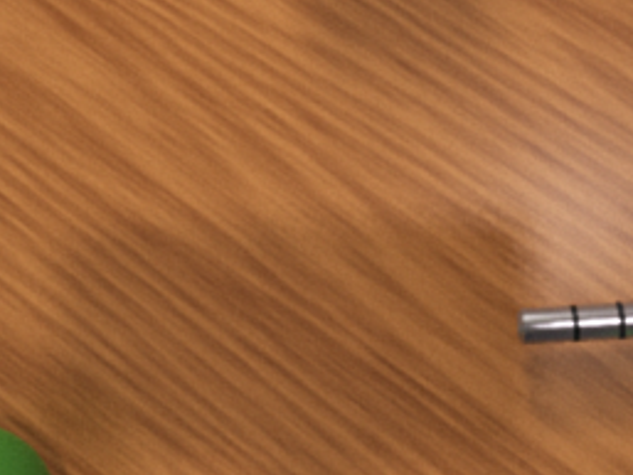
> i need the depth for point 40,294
0.153 m
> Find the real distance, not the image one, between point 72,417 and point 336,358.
0.053 m
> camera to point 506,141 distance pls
0.136 m
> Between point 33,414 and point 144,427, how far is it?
0.023 m
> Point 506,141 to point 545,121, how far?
0.008 m
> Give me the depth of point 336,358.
0.141 m
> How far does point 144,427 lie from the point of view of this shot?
0.147 m
